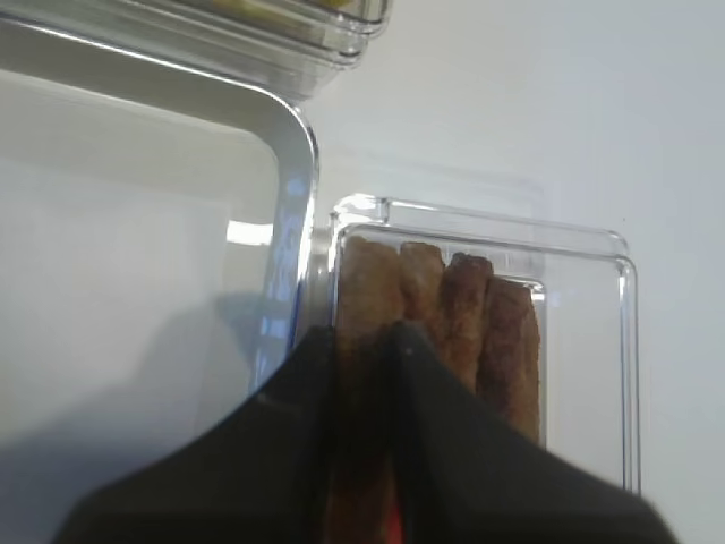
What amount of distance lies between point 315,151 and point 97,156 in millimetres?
82

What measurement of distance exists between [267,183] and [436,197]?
0.081 meters

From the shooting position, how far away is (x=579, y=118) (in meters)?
0.302

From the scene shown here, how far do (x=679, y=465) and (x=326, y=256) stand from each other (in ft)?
0.727

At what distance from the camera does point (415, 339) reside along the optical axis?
0.110 m

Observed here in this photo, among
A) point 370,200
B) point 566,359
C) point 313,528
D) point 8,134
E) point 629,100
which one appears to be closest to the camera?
point 313,528

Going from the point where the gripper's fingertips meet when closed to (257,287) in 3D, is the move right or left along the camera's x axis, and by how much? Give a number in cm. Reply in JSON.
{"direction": "left", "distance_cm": 4.4}

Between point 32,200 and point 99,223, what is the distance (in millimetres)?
23

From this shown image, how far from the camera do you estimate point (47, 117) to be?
207mm

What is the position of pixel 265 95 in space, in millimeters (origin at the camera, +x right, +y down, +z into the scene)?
(-39, -61, 214)

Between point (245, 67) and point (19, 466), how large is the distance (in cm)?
16.6

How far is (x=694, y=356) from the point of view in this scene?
1.017 ft

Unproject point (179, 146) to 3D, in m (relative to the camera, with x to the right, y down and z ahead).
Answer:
(-0.075, -0.043, 0.223)

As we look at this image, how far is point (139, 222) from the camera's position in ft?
0.702

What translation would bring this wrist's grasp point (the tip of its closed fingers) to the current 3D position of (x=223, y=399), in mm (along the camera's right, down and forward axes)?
(-55, 31, 94)

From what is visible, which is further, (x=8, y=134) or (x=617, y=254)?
(x=617, y=254)

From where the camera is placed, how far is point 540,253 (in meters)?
0.281

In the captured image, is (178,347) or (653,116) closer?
(178,347)

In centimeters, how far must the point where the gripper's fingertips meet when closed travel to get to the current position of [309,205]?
10.4

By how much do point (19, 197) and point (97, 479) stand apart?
10.5cm

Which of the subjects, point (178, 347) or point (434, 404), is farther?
point (178, 347)

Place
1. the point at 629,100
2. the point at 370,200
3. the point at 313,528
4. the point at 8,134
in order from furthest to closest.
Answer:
the point at 629,100 > the point at 370,200 > the point at 8,134 > the point at 313,528

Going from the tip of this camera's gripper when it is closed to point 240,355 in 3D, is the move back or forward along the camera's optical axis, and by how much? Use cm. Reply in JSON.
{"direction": "forward", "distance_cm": 9.8}

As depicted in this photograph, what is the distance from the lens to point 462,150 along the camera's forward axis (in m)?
0.272

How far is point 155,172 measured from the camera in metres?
0.218

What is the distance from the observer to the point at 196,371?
214mm

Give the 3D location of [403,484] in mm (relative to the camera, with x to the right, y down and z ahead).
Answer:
(7, 39, 95)
